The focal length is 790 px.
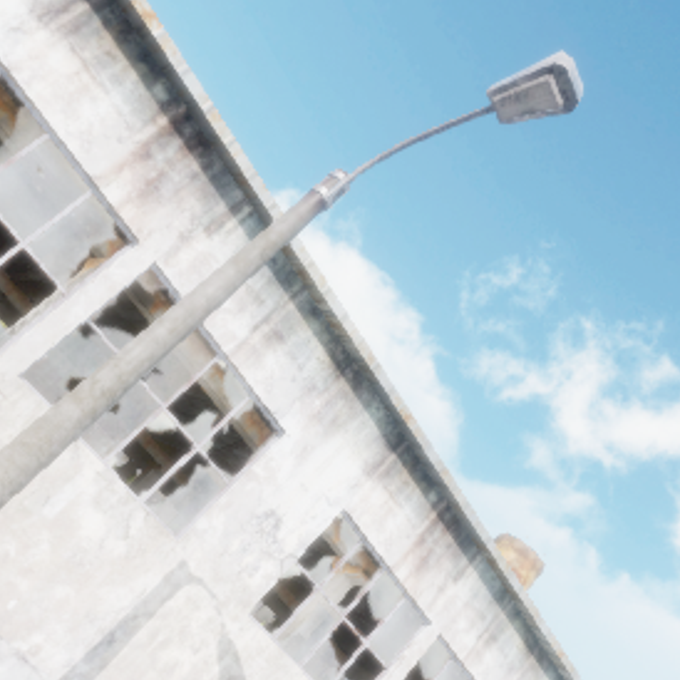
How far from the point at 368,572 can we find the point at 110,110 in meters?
12.0

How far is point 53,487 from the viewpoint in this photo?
38.8 ft

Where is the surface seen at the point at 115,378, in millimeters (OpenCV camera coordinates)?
(-2133, 409, 7660)

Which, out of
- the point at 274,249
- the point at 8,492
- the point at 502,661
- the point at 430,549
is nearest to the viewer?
the point at 8,492

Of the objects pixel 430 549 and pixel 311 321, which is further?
pixel 430 549

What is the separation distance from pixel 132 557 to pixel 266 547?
2443 millimetres

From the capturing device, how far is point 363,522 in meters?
15.1

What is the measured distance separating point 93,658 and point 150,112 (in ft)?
27.7

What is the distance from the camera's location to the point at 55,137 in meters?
11.8

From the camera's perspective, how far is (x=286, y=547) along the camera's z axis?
1415cm

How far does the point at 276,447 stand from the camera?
1391cm

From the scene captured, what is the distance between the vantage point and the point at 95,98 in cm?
1193

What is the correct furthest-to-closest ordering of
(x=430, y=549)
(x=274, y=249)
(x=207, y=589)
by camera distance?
(x=430, y=549)
(x=207, y=589)
(x=274, y=249)

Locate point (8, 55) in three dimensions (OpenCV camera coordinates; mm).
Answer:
(-4381, -3677, 11274)

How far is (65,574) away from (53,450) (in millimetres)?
5522

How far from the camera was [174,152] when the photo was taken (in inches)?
496

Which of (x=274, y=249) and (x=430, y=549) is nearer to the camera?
(x=274, y=249)

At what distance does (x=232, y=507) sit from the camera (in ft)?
44.2

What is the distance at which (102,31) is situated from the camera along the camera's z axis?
470 inches

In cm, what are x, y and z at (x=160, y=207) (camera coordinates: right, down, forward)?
(-272, -193, 1252)

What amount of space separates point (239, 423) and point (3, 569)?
6.14 metres

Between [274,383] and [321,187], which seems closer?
[321,187]

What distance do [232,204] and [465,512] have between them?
767 centimetres
